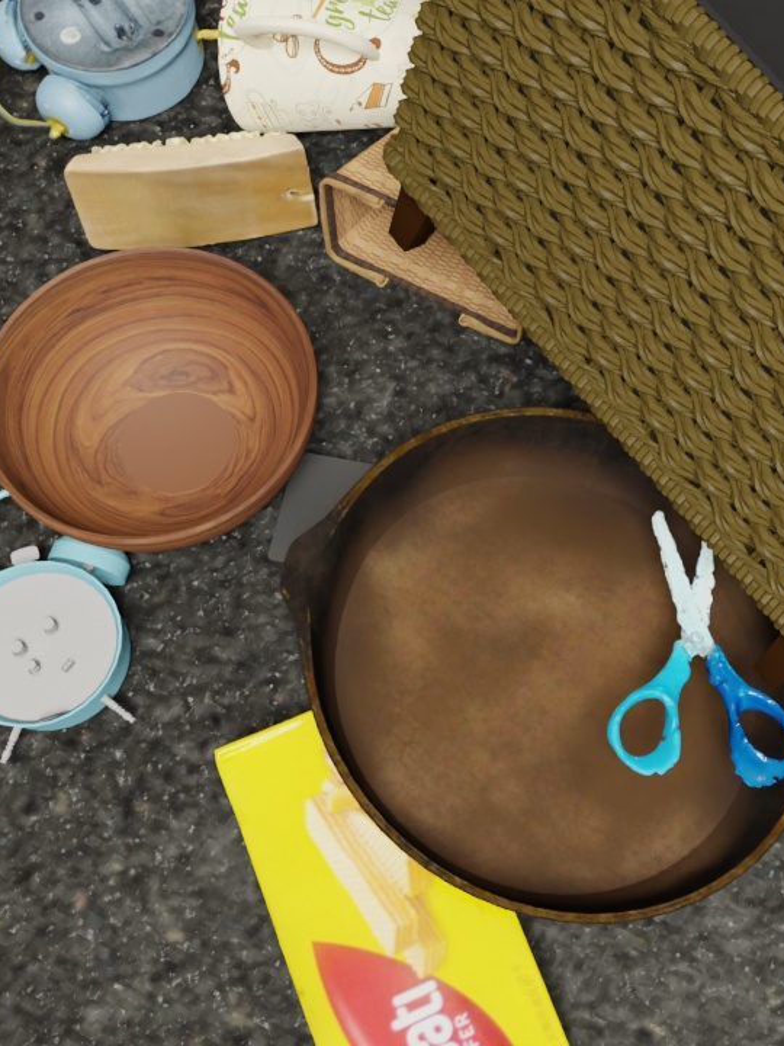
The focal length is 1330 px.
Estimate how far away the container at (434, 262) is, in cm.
66.8
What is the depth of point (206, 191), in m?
0.657
